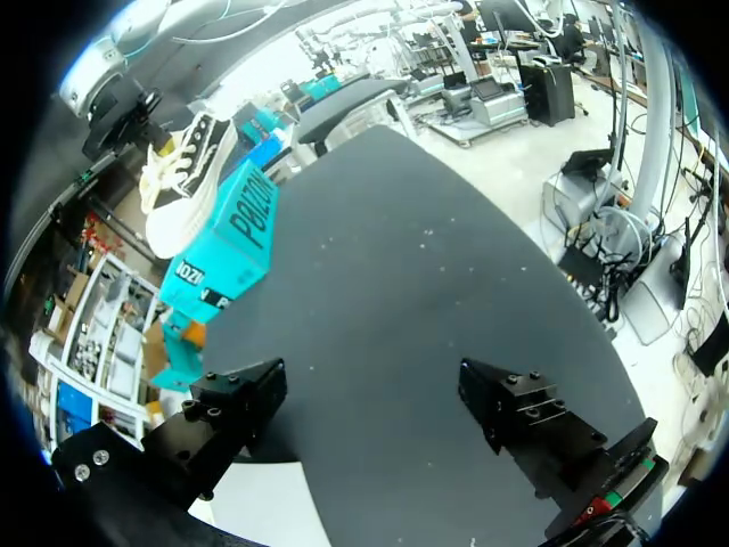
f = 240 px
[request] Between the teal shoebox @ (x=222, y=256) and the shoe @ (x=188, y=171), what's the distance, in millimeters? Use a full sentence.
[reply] Measured point to point, the teal shoebox @ (x=222, y=256) and the shoe @ (x=188, y=171) are 238 mm apart.
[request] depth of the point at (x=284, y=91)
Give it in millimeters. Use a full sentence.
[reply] From the viewpoint of this photo, the point at (x=284, y=91) is 3835 mm away.
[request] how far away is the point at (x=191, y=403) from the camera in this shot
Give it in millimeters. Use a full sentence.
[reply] The point at (x=191, y=403) appears at a camera distance of 55 mm.
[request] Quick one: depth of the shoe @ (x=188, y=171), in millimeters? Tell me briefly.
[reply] The camera is separated from the shoe @ (x=188, y=171) by 199 mm.
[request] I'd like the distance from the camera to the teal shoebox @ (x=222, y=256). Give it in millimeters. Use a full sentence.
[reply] By my estimate, the teal shoebox @ (x=222, y=256) is 408 mm from the camera.
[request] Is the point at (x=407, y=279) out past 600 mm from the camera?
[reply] nope
